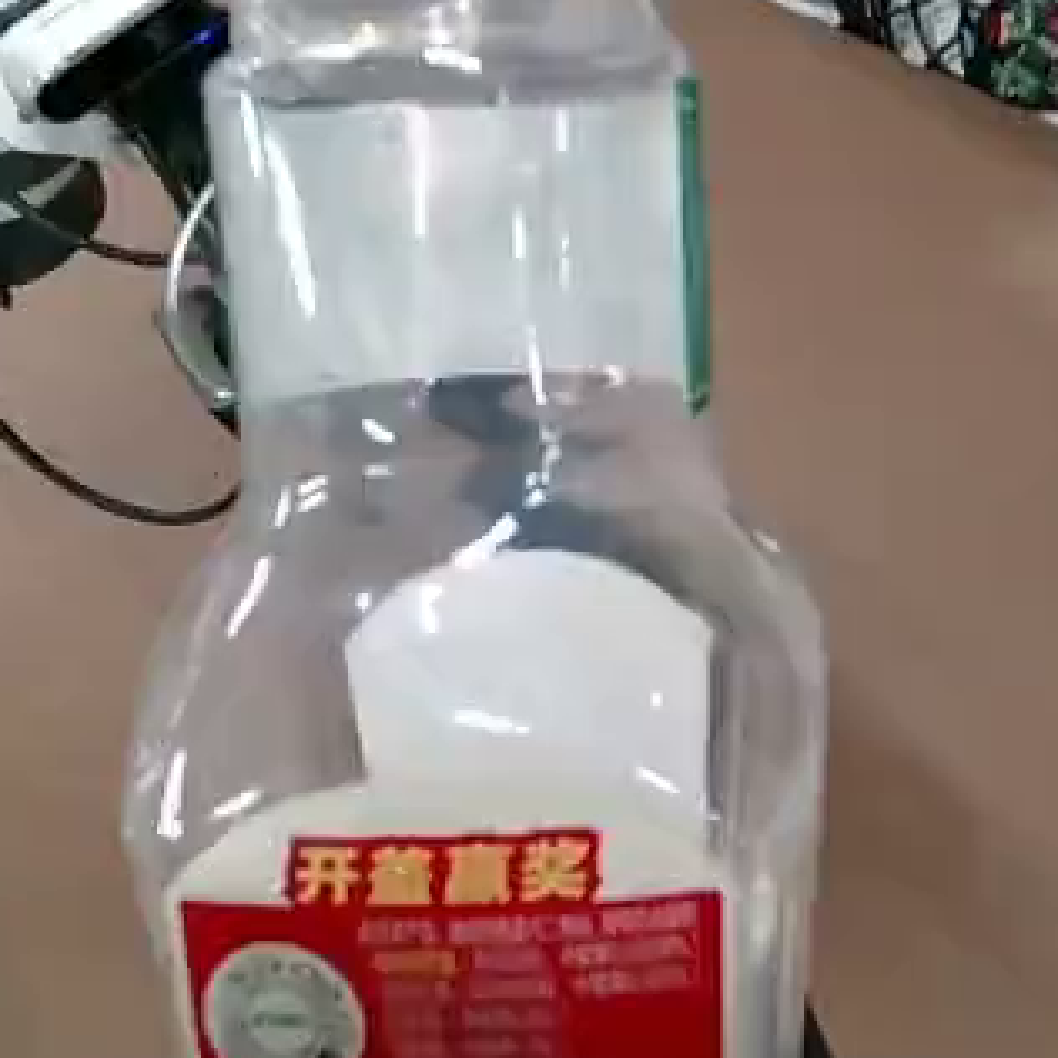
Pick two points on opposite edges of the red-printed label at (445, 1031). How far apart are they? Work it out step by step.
Actual size ≈ 3.9 cm
Edges: (200, 1035), (722, 1027)
Size in pixels = √((722 − 200)² + (1035 − 1027)²) = 522 px
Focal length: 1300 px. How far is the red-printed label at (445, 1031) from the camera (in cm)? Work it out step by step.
Distance from the camera = focal length × actual size ÷ size in pixels = 1300 × 3.9 ÷ 522 = 9.7 cm
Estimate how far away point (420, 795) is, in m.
0.094
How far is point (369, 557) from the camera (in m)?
0.102
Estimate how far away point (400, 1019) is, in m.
0.095
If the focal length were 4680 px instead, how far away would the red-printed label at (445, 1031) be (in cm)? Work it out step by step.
Distance from the camera = focal length × actual size ÷ size in pixels = 4680 × 3.9 ÷ 522 = 35.0 cm
